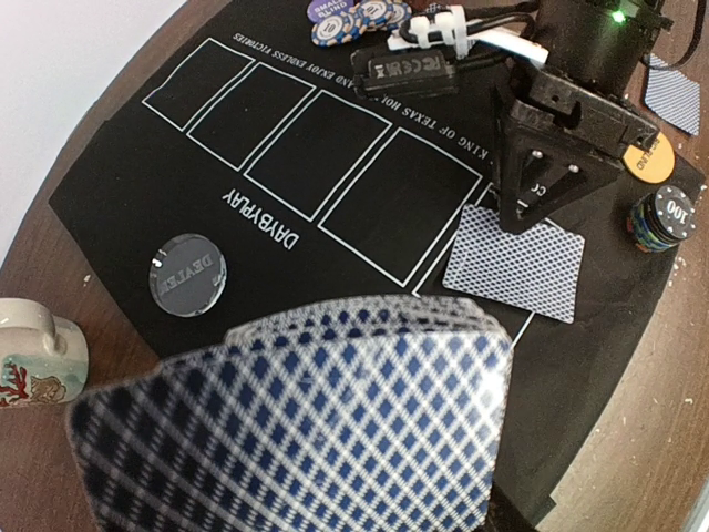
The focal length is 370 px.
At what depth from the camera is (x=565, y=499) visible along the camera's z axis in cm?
18.6

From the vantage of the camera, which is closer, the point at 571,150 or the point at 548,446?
the point at 571,150

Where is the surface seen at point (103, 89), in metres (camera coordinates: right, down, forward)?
(-0.318, -0.228, 0.337)

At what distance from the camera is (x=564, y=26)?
12.2 centimetres

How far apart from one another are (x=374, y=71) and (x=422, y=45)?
0.085 feet

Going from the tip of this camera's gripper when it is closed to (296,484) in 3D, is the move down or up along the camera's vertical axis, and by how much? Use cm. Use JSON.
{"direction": "up", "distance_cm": 2.1}

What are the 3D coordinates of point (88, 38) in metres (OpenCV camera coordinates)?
(-0.316, -0.272, 0.282)

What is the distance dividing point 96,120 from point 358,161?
1.058 ft

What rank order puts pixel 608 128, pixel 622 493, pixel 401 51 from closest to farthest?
pixel 608 128 → pixel 401 51 → pixel 622 493

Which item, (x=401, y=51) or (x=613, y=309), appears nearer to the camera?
(x=401, y=51)

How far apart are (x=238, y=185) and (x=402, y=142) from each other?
0.126 m

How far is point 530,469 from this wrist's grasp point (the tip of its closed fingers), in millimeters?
149

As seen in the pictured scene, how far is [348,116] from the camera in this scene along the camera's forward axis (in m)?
0.267

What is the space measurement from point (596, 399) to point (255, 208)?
26.6 centimetres

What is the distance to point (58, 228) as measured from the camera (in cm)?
29.3

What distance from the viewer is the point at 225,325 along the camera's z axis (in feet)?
0.784

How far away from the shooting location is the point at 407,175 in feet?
0.814

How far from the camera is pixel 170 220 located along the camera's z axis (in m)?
0.263

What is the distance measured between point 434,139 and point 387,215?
0.069 m

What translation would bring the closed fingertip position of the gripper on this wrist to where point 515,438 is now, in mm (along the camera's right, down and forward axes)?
(88, 44, 102)

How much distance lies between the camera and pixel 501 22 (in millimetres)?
136

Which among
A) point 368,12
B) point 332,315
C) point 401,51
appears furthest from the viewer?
point 368,12

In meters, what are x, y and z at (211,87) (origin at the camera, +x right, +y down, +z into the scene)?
(-0.141, -0.174, 0.292)

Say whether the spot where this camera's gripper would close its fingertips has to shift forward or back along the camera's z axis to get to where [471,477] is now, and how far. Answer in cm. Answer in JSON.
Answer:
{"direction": "back", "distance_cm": 3.3}

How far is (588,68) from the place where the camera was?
12.6cm

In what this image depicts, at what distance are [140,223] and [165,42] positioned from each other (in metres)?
0.250

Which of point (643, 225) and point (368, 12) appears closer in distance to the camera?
point (643, 225)
